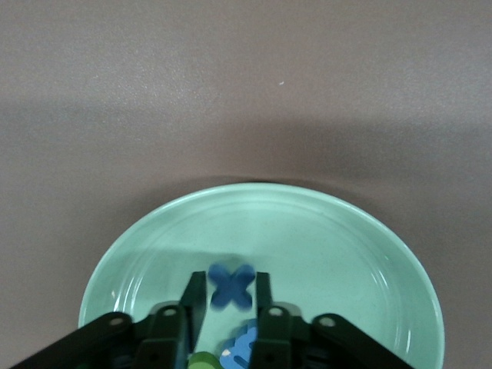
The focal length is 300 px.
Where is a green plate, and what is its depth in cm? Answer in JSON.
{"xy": [332, 259], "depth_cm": 17.2}
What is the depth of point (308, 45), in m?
0.152
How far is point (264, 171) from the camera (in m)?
0.168
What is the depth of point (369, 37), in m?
0.150
